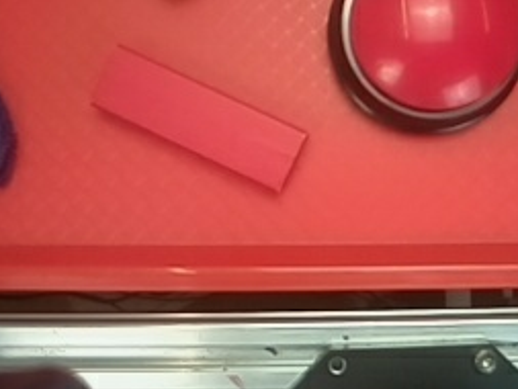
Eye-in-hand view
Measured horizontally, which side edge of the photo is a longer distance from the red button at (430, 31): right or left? left
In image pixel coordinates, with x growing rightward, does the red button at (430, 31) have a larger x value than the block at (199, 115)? yes
